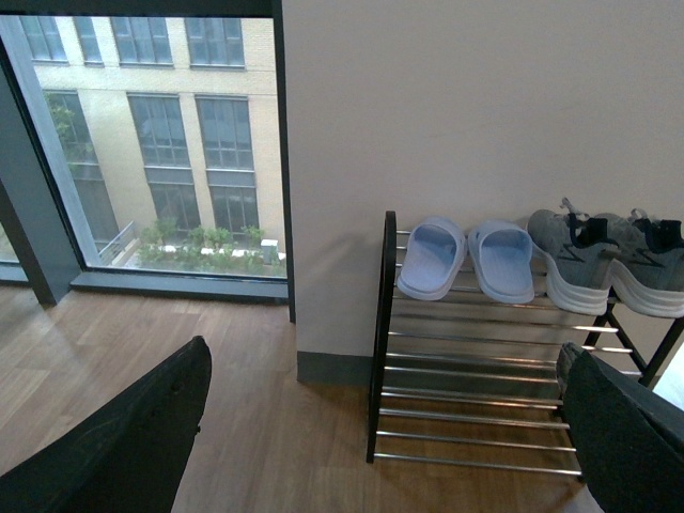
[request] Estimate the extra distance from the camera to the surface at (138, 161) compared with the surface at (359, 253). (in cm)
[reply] Approx. 49.2 cm.
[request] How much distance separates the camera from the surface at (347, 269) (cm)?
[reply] Approx. 87.3 cm.
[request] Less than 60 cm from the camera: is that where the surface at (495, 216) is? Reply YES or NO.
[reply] NO.
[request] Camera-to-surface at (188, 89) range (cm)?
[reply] Approx. 118.1 cm.
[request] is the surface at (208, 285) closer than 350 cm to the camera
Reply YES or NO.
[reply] YES.
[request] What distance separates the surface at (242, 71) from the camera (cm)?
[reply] Approx. 112.4 cm.
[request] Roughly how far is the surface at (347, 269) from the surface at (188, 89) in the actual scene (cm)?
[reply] Approx. 73.1 cm.
